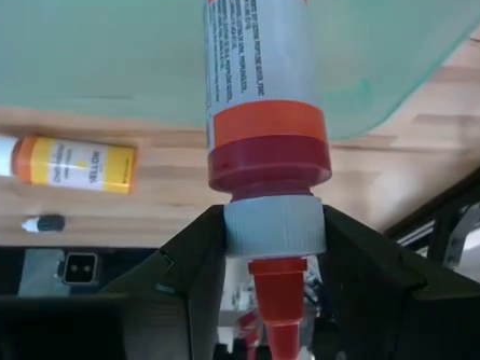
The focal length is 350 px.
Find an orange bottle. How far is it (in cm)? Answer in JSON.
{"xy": [45, 161], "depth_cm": 24.0}
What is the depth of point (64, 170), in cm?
24.5
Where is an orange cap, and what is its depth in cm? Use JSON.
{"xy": [278, 273], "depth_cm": 9.3}
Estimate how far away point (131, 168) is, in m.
0.257
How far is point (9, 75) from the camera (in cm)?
19.8
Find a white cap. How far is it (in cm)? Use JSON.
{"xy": [275, 223], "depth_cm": 8.9}
